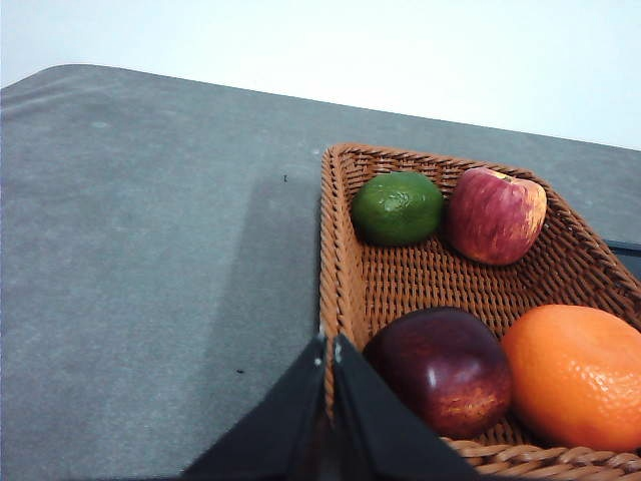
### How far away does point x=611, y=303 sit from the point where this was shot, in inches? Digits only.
11.1

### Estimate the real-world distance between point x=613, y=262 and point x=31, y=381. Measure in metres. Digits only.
0.345

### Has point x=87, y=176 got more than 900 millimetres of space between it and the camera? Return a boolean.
False

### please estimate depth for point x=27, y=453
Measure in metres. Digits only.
0.199

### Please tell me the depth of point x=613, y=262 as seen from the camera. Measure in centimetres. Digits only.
29.8

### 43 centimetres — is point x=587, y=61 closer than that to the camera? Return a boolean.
False

